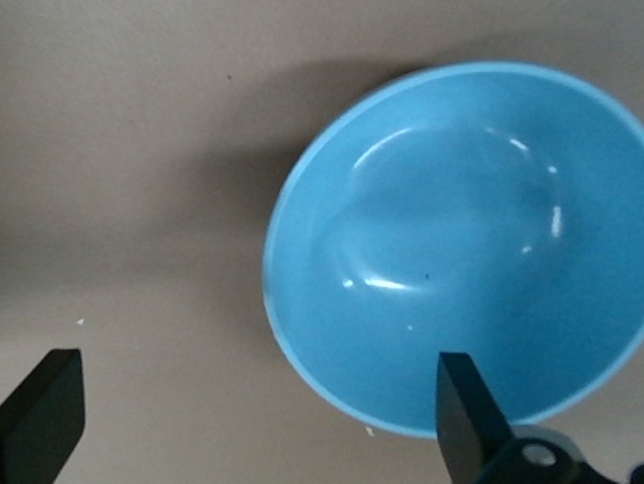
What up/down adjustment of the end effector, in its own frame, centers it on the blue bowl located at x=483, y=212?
33 mm up

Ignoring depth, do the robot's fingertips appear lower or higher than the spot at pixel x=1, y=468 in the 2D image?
higher

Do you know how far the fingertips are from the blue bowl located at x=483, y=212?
122 mm

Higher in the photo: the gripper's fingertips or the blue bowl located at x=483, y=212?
the blue bowl located at x=483, y=212

